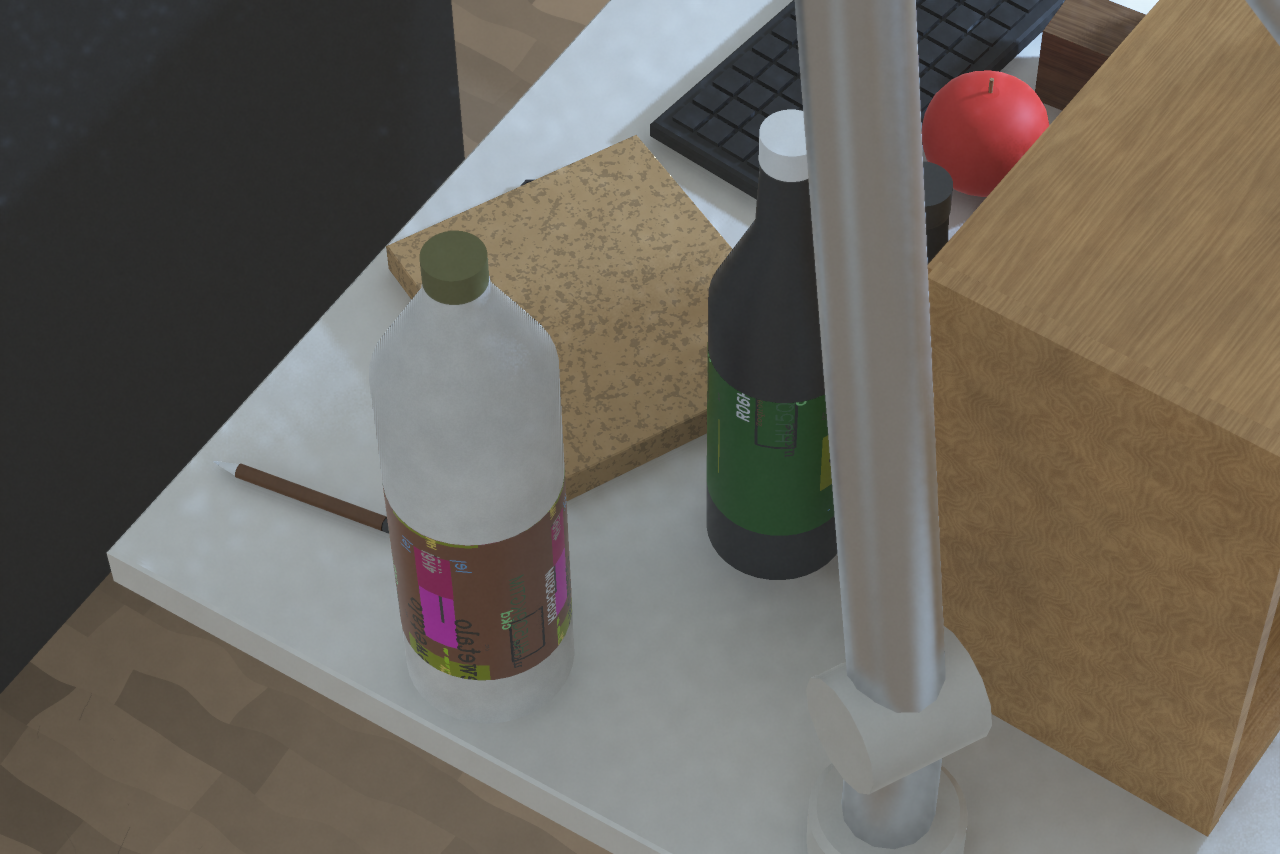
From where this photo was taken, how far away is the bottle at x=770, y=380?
144 centimeters
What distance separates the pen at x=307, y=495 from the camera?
160 centimeters
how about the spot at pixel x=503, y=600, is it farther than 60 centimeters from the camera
yes
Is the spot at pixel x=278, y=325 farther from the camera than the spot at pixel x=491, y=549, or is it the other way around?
the spot at pixel x=278, y=325
